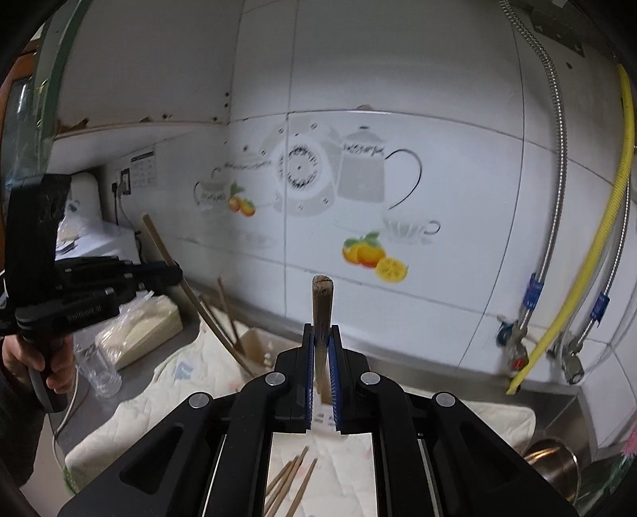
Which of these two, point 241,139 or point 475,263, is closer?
point 475,263

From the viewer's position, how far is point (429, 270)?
0.315 m

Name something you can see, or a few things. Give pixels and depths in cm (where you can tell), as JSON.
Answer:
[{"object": "cloth", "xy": [159, 398], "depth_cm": 35.8}, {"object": "pale holder", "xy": [255, 346], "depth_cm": 38.0}, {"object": "slanted chopstick", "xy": [167, 255]}]

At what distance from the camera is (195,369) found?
0.434 meters

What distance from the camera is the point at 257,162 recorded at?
365mm

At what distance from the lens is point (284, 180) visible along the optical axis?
1.172ft

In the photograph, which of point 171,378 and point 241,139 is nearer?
point 241,139

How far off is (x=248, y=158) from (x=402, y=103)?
0.842 feet

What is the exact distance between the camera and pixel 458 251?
0.286 metres

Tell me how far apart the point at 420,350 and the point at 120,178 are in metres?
0.979

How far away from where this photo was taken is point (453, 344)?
0.336 m

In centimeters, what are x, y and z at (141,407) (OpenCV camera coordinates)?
(-33.8, 26.5, 32.4)

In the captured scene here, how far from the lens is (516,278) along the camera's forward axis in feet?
0.845

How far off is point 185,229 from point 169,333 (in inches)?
10.52

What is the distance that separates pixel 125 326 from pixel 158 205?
1.054 ft

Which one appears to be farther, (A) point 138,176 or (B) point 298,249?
(A) point 138,176

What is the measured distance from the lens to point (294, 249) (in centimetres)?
39.8

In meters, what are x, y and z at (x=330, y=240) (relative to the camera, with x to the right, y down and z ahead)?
(0.019, -0.045, 0.364)
